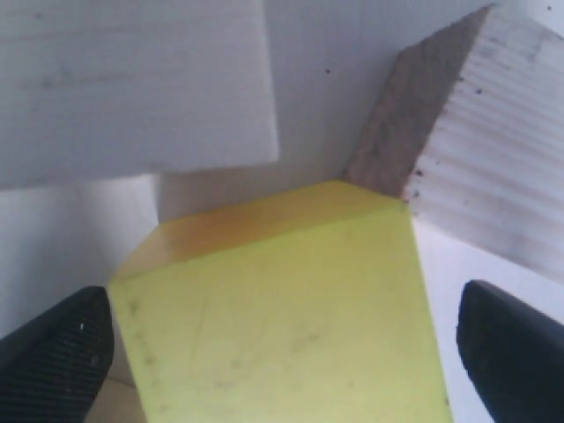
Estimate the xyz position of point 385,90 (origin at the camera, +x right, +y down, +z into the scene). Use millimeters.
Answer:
(34, -34, 142)

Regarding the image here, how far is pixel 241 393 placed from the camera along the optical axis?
8.5cm

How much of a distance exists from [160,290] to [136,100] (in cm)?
3.8

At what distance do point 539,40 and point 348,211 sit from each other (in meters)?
0.058

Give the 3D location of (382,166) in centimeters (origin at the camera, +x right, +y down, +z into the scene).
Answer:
(2.8, -0.8, 11.9)

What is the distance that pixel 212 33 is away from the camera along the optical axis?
5.6 centimetres

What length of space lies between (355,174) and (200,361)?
0.253 feet

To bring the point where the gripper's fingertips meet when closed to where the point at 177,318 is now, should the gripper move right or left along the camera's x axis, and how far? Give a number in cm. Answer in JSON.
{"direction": "left", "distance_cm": 2.1}

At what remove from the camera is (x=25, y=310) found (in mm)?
138

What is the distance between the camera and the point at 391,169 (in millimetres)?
112

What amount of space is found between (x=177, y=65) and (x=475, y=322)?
0.097 metres

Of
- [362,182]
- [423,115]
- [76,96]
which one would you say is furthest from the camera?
[362,182]

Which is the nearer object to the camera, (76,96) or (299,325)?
(76,96)

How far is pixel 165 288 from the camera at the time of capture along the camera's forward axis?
3.17 inches

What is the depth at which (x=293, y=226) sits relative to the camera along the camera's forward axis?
8.8cm

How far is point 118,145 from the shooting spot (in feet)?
0.187

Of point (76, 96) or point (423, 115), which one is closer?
point (76, 96)

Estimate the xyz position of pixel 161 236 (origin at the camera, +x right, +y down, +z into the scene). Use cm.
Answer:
(-3.1, 1.1, 11.3)

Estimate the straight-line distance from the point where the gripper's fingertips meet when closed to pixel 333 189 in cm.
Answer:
3.9

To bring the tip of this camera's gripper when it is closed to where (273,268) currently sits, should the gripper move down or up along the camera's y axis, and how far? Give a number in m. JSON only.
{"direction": "up", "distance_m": 0.020}

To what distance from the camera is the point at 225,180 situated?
0.141m

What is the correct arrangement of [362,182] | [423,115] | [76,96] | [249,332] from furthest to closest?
[362,182] → [423,115] → [249,332] → [76,96]

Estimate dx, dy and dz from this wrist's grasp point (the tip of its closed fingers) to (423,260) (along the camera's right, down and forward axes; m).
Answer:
(0.048, -0.011, 0.032)

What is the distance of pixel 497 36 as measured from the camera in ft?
0.319

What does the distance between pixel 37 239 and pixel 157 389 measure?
77 mm

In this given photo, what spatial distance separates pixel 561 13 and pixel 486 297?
0.351 feet

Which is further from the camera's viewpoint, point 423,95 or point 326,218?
point 423,95
